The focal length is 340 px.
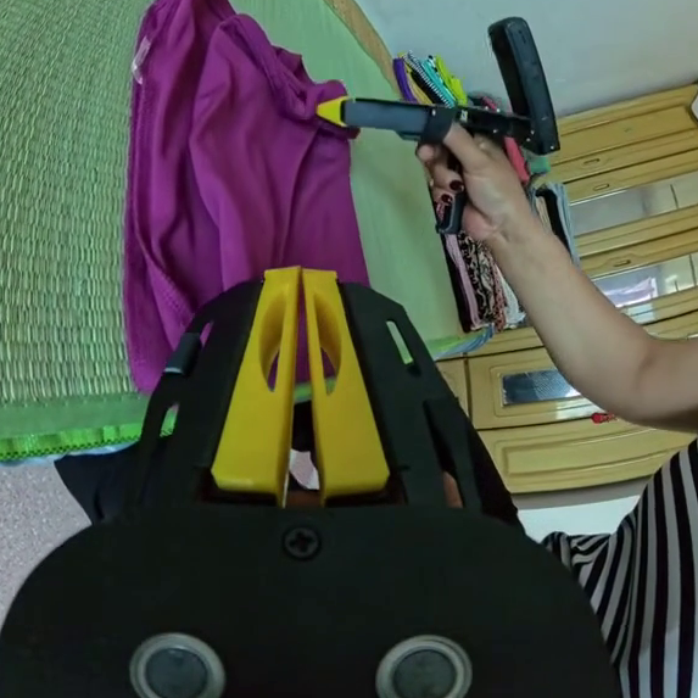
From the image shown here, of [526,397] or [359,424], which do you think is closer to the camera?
[359,424]

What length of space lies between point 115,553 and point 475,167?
0.976ft

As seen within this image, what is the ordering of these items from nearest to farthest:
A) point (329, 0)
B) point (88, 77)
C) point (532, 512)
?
1. point (88, 77)
2. point (329, 0)
3. point (532, 512)

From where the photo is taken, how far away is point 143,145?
0.451ft

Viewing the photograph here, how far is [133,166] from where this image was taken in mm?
136

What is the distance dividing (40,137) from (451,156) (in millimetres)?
285

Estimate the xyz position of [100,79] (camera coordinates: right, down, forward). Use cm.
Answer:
(-13.1, -14.0, 11.2)

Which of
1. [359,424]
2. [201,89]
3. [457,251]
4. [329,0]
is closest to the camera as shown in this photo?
[359,424]

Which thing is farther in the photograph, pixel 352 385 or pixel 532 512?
pixel 532 512

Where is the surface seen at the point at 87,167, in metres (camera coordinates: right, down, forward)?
(-0.122, -0.081, 0.113)

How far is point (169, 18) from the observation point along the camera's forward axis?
0.449 ft

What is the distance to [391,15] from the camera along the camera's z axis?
2.097 ft

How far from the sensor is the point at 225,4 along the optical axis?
0.17 metres

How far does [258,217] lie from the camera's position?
19.3cm

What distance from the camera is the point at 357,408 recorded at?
0.08m

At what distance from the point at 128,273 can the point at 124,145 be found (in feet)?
0.23

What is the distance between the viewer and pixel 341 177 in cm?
31.1

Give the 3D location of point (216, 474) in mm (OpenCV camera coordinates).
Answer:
(-26, 27, 65)

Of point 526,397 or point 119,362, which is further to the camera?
point 526,397

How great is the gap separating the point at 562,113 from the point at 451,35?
0.78 metres

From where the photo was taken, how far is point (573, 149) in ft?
3.73

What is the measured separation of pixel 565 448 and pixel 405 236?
1356 millimetres

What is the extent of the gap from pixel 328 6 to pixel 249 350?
2.241 feet
